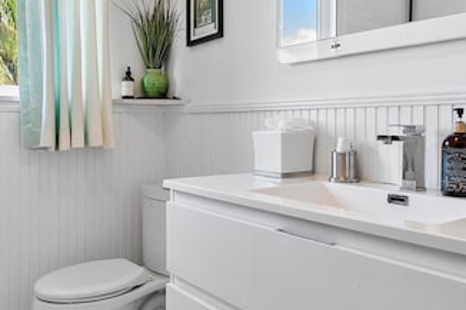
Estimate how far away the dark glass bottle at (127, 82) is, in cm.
229.1
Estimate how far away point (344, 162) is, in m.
1.437
